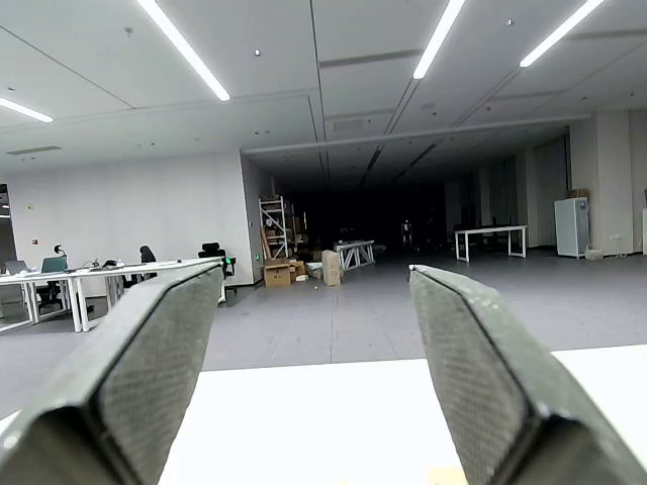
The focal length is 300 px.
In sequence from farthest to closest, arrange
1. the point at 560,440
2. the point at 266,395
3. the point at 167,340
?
the point at 266,395, the point at 167,340, the point at 560,440

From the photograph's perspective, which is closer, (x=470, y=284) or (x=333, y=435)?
(x=470, y=284)

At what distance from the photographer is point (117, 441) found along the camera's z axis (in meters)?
0.052

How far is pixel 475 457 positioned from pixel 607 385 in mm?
452

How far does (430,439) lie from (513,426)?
12.14 inches

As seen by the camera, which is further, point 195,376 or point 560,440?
point 195,376

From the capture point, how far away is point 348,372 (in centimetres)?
45.4

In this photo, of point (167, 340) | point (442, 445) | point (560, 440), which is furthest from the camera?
point (442, 445)

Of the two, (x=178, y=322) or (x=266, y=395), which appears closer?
(x=178, y=322)

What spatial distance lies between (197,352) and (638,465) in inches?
3.36

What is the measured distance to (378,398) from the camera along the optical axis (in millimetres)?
380

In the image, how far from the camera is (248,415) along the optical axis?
1.207 ft

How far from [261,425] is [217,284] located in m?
0.314

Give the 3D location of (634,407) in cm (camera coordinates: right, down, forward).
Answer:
(33.2, 15.9, 32.0)

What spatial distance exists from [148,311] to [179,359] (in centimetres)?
1.6

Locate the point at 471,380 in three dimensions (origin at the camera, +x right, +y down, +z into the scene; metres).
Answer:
(0.030, 0.025, 0.062)

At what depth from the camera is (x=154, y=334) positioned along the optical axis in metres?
0.062

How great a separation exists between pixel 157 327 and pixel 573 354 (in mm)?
573

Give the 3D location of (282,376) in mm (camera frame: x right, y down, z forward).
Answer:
(-61, 177, 460)

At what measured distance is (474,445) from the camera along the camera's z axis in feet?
0.198

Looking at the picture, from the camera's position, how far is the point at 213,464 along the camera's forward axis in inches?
11.63

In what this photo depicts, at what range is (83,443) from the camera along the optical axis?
0.155 feet

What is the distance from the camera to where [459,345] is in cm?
6.7
